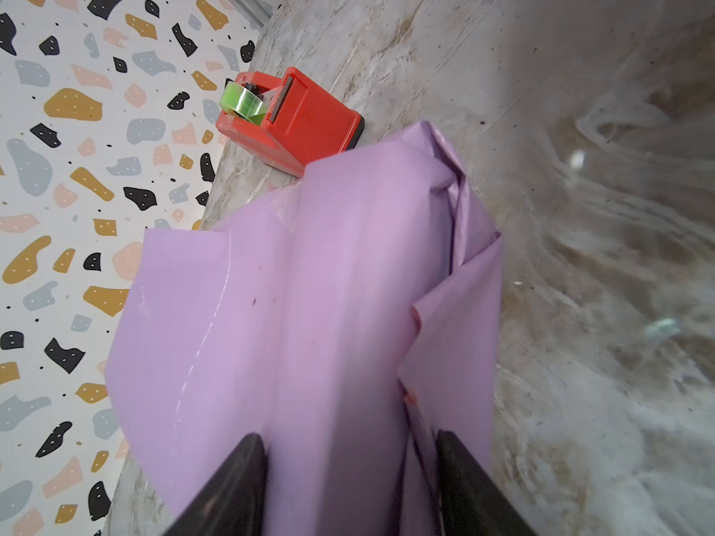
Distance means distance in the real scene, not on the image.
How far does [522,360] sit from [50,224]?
557 millimetres

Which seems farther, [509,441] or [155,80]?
[155,80]

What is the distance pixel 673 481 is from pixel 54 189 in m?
0.611

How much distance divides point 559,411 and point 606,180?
87 mm

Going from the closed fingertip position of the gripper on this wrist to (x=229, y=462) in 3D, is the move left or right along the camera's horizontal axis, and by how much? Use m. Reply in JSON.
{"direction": "left", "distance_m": 0.032}

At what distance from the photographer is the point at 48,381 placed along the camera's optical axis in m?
0.381

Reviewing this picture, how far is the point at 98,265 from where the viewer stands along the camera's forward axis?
16.78 inches

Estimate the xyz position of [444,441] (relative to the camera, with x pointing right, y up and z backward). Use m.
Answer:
(0.024, -0.046, -0.082)

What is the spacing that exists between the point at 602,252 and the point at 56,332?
1.882 feet

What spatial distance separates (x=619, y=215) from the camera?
0.381ft

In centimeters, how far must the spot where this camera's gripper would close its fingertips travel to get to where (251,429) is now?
3.7

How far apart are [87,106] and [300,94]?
420mm

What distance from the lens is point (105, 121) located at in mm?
447

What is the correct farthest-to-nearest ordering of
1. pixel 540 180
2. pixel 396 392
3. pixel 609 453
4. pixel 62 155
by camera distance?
pixel 62 155 → pixel 540 180 → pixel 609 453 → pixel 396 392

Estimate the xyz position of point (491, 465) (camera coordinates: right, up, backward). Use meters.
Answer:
(0.053, -0.074, -0.117)

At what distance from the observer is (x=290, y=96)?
213mm

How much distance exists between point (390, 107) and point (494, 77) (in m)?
0.079

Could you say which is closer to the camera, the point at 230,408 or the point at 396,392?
the point at 396,392

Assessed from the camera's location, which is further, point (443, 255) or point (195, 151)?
point (195, 151)

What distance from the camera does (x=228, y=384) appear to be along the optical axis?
0.117 m

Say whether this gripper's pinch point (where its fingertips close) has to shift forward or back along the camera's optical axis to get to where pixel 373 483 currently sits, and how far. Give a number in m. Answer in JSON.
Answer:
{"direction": "back", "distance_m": 0.023}

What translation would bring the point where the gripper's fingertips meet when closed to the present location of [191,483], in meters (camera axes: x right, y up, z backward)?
(-0.059, -0.019, -0.015)

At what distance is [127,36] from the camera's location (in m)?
0.475

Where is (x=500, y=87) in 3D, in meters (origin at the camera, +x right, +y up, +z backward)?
(0.079, 0.093, -0.172)

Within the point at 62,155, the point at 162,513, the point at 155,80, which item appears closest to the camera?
the point at 162,513

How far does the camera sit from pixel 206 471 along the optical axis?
0.105 metres

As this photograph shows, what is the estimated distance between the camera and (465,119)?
0.182m
